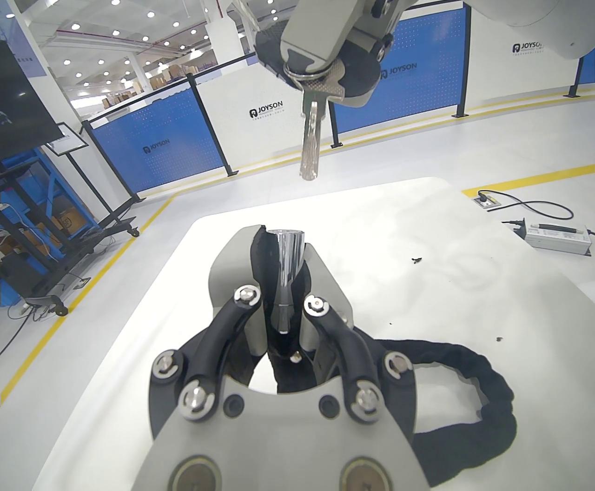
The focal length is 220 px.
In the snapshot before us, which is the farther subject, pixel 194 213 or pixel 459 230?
pixel 194 213

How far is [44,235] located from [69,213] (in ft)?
1.416

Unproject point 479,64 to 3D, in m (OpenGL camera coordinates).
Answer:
(2.040, 1.940, -2.098)

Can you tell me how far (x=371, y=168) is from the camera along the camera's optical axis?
2.005 m

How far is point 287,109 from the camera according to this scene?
8.087 ft

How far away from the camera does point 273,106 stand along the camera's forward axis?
2.452m

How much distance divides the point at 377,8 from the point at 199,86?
2965 millimetres

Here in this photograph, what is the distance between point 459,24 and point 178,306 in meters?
3.277

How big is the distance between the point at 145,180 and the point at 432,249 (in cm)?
361.1

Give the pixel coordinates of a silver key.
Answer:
(311,138)

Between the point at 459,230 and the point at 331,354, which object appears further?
the point at 459,230

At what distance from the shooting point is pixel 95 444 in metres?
0.180

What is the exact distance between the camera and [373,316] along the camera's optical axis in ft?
0.839

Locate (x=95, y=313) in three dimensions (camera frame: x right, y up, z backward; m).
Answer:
(-1.248, -0.421, -1.409)

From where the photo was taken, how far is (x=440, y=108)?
2369mm

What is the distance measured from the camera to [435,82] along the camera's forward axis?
87.19 inches

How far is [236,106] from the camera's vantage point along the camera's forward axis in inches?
97.12

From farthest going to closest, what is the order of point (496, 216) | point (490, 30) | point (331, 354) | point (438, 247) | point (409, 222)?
point (490, 30)
point (496, 216)
point (409, 222)
point (438, 247)
point (331, 354)
